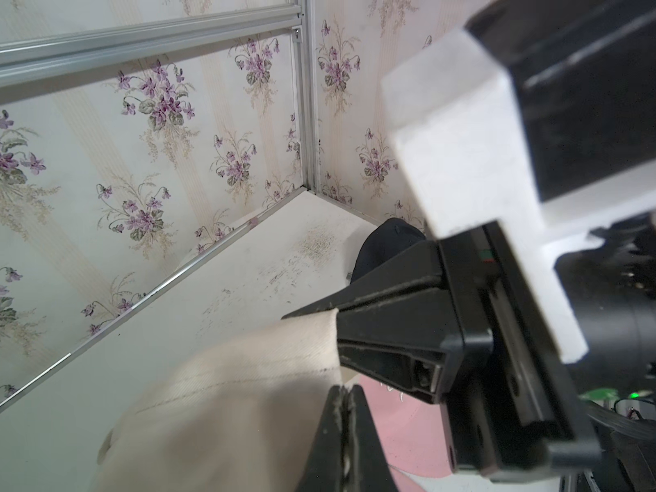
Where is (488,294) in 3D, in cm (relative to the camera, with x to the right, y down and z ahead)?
(6.1, 1.7, 10.0)

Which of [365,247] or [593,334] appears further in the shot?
[365,247]

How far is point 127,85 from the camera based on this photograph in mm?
447

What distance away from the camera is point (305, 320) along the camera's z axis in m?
0.12

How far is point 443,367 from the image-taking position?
0.316 feet

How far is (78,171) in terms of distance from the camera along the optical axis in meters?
0.45

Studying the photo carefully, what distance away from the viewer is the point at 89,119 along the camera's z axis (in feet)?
1.41

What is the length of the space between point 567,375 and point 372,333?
0.06 meters

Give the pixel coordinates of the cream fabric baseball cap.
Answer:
[223,405]

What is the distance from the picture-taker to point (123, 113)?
1.503 feet

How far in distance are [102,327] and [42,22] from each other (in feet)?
1.48

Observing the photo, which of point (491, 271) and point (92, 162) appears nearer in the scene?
point (491, 271)

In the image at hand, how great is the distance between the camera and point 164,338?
52.0 centimetres

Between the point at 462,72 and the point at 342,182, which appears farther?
the point at 342,182

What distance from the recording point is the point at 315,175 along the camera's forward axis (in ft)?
2.81

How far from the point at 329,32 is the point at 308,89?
0.419 ft

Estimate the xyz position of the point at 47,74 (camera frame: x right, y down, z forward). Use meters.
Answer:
(-0.324, -0.187, 0.342)

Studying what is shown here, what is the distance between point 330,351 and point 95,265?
0.58 m
